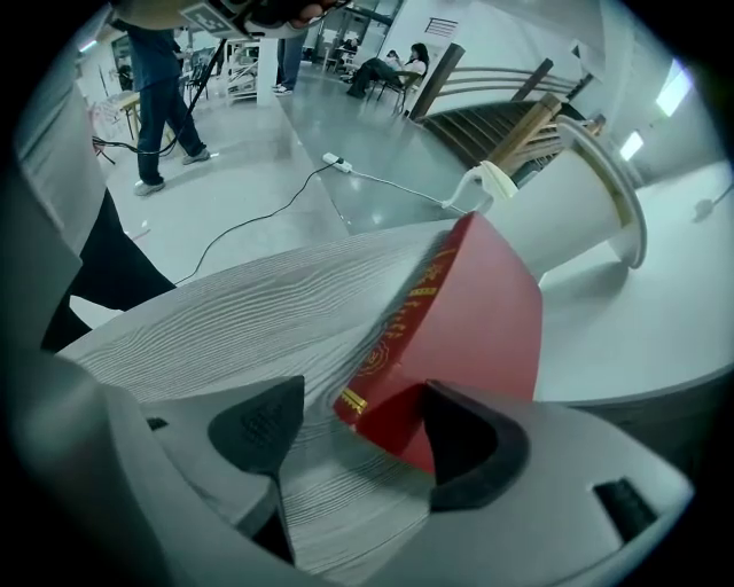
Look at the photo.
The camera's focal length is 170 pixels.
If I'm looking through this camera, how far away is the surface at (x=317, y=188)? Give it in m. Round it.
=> 0.84
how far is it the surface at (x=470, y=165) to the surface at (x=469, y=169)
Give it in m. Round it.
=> 0.05
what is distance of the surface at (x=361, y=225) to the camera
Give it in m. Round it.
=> 0.76
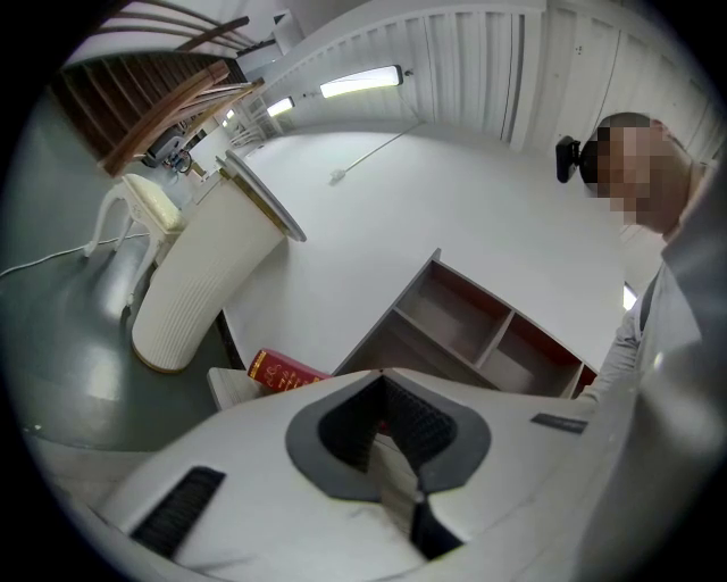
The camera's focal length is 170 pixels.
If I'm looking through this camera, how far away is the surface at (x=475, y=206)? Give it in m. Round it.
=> 0.75
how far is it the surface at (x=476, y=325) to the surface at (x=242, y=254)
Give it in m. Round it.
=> 0.78
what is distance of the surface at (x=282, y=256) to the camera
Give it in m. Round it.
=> 0.90
